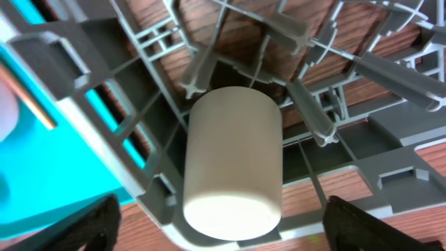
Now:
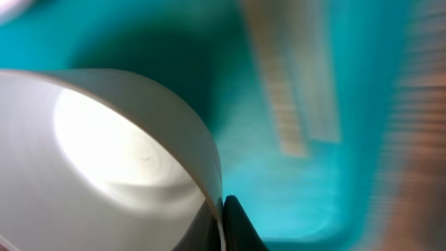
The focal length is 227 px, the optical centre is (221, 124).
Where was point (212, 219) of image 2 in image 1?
on the gripper
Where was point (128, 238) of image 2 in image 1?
out of view
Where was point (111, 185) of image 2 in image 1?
out of view
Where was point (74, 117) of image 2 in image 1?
out of view
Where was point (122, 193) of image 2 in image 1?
out of view
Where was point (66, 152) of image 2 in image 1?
out of view
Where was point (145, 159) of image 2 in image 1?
out of view
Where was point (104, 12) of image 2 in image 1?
out of view
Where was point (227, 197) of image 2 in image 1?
on the gripper
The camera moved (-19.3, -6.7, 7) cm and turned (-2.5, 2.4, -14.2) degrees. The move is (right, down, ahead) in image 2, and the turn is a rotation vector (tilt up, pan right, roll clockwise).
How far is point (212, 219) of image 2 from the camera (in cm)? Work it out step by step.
Match in image 1: it moves with the camera, so can't triangulate
Estimated depth ≈ 7.2 cm
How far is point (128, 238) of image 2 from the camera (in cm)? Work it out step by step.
Match in image 1: out of view, so can't triangulate
Estimated depth ≈ 13.2 cm
